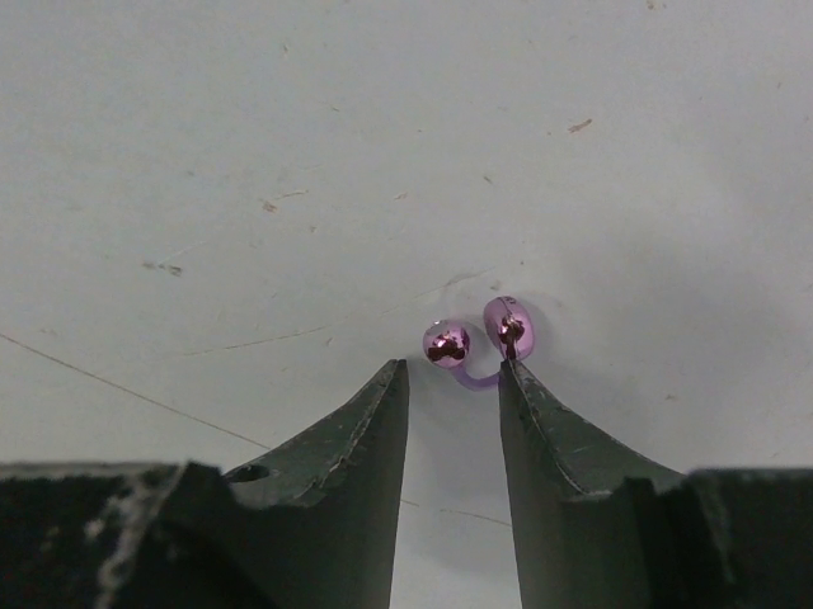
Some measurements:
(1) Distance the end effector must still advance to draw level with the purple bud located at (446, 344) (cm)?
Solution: Around 0.7 cm forward.
